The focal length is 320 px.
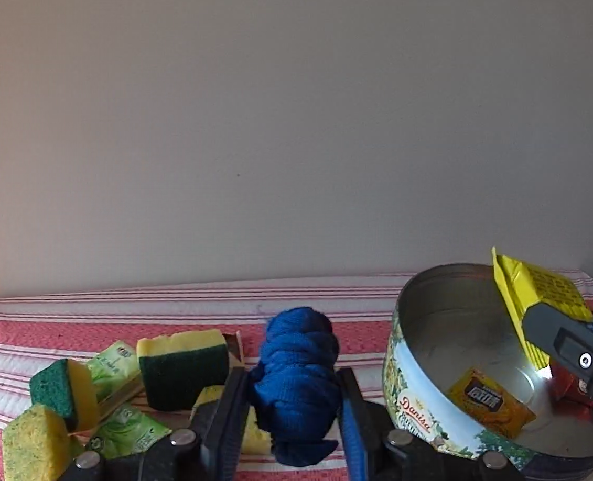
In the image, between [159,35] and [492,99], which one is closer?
[159,35]

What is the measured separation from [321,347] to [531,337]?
90 millimetres

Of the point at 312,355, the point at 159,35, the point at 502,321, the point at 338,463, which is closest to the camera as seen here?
the point at 312,355

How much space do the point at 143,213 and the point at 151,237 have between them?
0.034 meters

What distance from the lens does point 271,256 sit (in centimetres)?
41.9

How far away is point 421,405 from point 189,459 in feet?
0.555

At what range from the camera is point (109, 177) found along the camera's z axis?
0.352 m

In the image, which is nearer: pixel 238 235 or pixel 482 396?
pixel 482 396

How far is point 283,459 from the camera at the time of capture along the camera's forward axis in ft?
0.298

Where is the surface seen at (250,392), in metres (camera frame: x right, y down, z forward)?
(-0.015, 0.050, 0.096)

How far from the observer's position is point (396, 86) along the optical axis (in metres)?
0.349

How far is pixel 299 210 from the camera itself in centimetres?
40.0

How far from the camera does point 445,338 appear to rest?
303 mm

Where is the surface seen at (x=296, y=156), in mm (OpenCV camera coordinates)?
(0, -100, 374)

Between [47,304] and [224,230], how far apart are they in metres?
0.286

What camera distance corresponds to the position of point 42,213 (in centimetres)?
35.0

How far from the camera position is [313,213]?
1.324 ft

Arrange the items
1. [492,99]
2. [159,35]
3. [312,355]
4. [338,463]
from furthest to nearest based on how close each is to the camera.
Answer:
1. [492,99]
2. [159,35]
3. [338,463]
4. [312,355]

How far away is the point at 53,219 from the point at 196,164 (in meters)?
0.226

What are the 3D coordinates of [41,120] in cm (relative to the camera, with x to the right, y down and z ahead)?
(-33.1, -17.9, 30.6)

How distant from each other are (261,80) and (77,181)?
26.1 centimetres

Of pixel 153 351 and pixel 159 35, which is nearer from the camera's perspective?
pixel 153 351

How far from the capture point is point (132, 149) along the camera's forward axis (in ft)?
1.132
